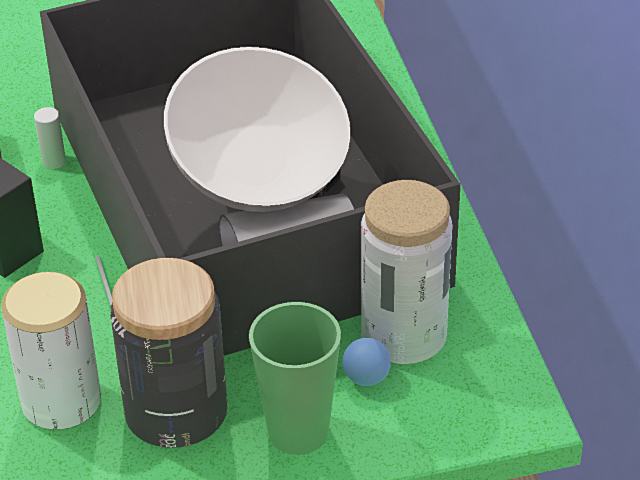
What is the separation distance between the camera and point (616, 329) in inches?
79.83

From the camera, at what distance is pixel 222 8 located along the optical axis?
1.678m

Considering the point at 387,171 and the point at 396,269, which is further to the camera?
the point at 387,171

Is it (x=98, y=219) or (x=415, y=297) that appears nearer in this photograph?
(x=415, y=297)

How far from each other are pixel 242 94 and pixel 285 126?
0.048 metres

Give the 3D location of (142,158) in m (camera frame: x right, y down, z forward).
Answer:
(-0.170, -0.078, 1.626)

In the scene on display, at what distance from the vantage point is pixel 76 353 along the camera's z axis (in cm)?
132.9

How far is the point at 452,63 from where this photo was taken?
2549 millimetres

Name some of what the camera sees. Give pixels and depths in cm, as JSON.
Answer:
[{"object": "can", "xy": [52, 350], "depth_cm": 131.3}, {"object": "jar", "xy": [406, 269], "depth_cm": 134.5}]

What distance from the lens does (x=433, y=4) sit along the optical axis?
259.7 cm

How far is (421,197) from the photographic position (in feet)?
4.447

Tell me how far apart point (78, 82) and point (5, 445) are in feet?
1.133

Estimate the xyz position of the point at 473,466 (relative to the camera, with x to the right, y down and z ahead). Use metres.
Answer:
(0.122, 0.180, 1.349)

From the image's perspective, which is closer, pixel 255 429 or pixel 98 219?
pixel 255 429

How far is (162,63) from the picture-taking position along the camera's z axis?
1.693 metres

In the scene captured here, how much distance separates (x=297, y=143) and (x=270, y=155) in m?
0.028

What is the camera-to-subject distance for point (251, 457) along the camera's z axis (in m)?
1.356

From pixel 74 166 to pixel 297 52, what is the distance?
272mm
